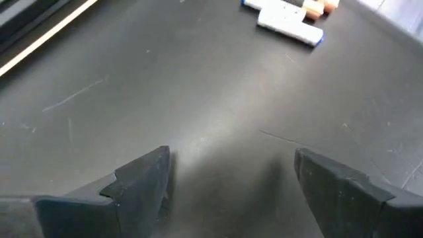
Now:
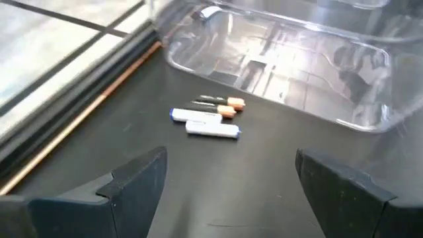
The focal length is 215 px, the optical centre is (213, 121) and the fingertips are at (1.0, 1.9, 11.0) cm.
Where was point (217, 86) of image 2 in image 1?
out of view
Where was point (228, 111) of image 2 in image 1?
[315, 9]
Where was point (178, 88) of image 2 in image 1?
out of view
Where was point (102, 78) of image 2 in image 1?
out of view
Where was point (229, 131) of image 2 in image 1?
[310, 35]
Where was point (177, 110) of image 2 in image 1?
out of view
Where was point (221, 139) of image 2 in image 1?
[295, 43]
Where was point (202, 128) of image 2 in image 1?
[277, 24]
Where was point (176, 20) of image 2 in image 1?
out of view
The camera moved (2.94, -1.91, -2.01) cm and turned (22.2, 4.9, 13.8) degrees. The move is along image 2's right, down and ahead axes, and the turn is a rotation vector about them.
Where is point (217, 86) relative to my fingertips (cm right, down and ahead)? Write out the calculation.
Match in image 1: out of view, so can't triangulate
Estimated depth ≈ 21.9 cm
Right of the camera = (x − centre x) × depth / focal length = (217 − 213) × 21.9 / 215 = 0.4 cm
Down from the camera = (y − centre y) × depth / focal length = (86 − 121) × 21.9 / 215 = -3.6 cm
From the fingertips = (right, down, depth) − fingertips = (0.4, -3.6, 21.9) − (1.0, 1.9, 11.0) = (-0.6, -5.5, 10.9) cm
If I closed now, would that point be between the fingertips? no
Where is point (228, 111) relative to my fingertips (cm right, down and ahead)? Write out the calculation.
Match in image 1: (315, 9)
Lens distortion: small
Without the rotation = (315, 9) rotated by (-22.2, -4.9, -13.8) degrees = (267, 87)
Shift in x = 267 − 228 = 39 px
Pixels from centre = 267 − 213 = 54 px
Depth = (focal length × move right − pixels from centre × move ahead) / shift = (215 × 2.94 − 54 × (-2.01)) / 39 = (632.1 − (-108.54)) / 39 = 740.64 / 39 = 19.0 cm
Right of the camera = (x − centre x) × depth / focal length = (228 − 213) × 19.0 / 215 = 1.3 cm
Down from the camera = (y − centre y) × depth / focal length = (111 − 121) × 19.0 / 215 = -0.9 cm
From the fingertips = (right, down, depth) − fingertips = (1.3, -0.9, 19.0) − (1.0, 1.9, 11.0) = (0.3, -2.8, 8.0) cm
If I closed now, would that point be between the fingertips? no
